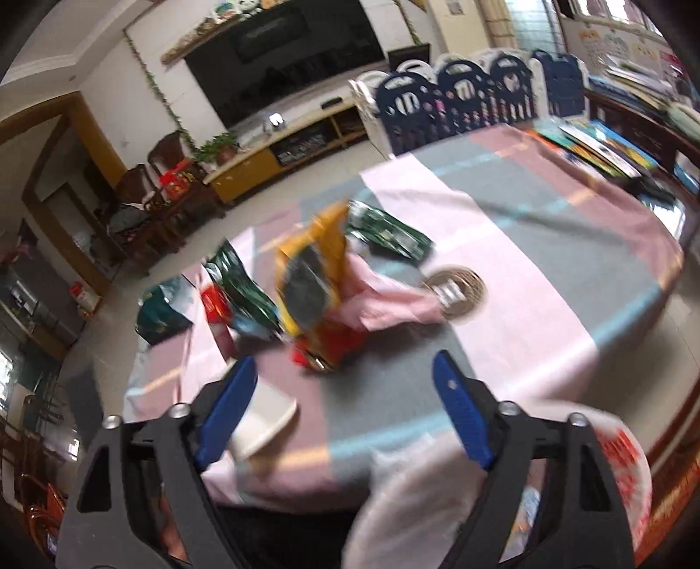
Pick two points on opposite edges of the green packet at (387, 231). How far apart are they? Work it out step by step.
Actual size: about 4.5 cm
Opposite edges: (381, 247), (393, 216)
Apparent size = sqrt((393 - 381)^2 + (247 - 216)^2) = 33 px
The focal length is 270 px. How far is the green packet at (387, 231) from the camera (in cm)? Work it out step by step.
Depth = focal length * actual size / apparent size = 270 * 4.5 / 33 = 36.8 cm
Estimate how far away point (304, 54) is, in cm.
173.9
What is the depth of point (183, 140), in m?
2.077
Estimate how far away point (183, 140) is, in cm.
207.0
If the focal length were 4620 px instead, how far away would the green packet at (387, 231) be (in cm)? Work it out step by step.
Depth = focal length * actual size / apparent size = 4620 * 4.5 / 33 = 630.0 cm
